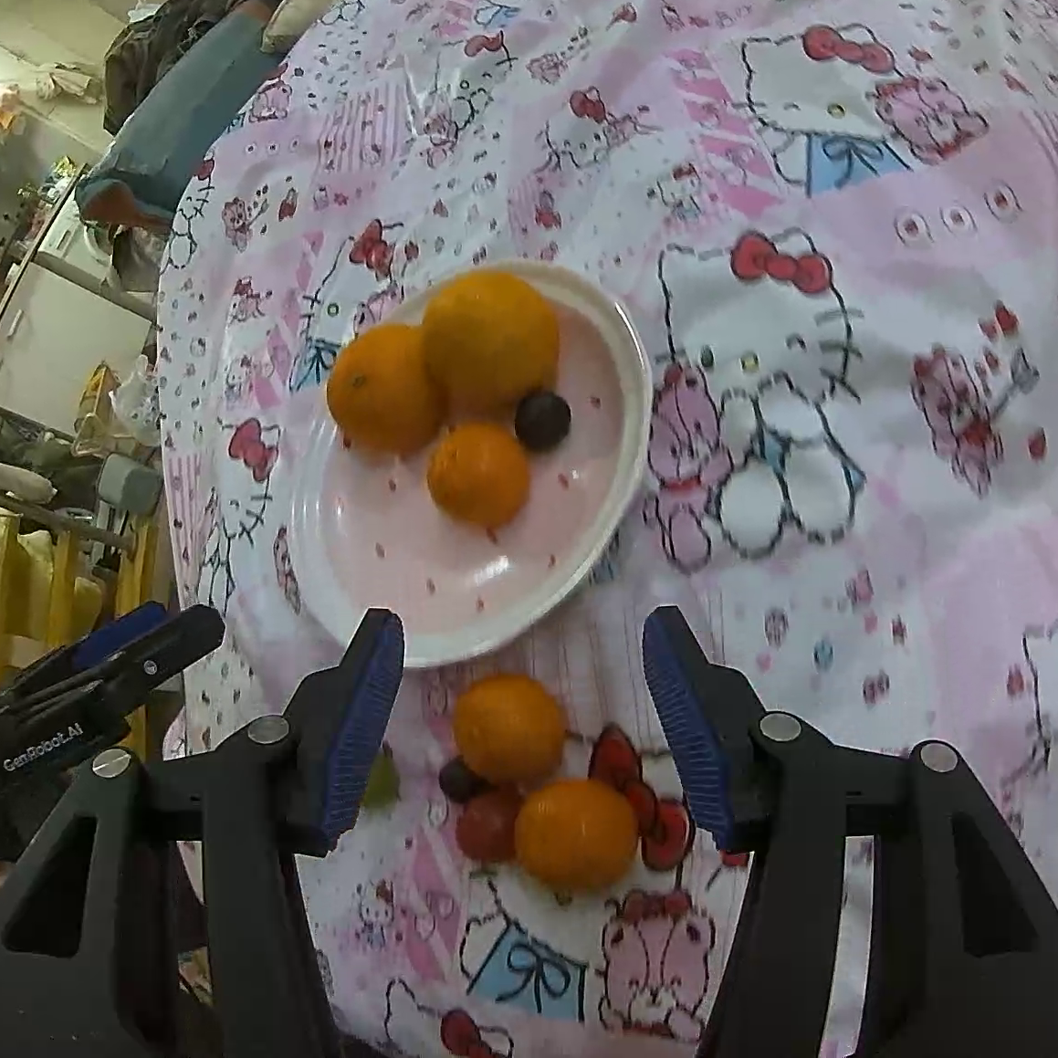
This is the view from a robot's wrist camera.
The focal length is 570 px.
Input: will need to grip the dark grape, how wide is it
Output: 1.0 inches
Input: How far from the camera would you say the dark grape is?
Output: 9.3 inches
